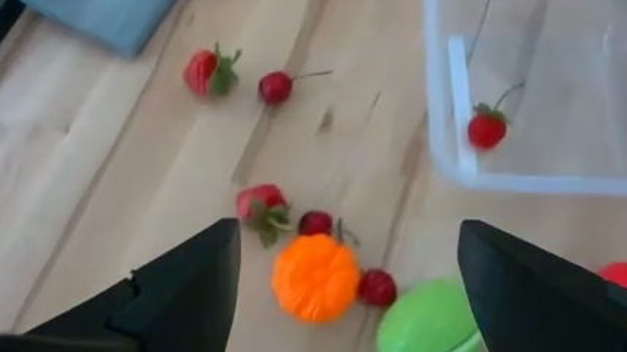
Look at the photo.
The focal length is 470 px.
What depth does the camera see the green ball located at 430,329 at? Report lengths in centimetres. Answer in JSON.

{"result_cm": 26.8}

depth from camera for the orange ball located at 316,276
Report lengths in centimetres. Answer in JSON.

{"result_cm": 27.8}

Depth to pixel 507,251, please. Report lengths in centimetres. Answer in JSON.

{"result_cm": 8.7}

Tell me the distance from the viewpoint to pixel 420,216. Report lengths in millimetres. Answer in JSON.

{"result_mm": 323}

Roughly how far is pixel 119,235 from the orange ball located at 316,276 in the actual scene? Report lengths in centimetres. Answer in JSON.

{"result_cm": 14.5}

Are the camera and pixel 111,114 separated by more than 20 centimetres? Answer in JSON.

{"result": true}

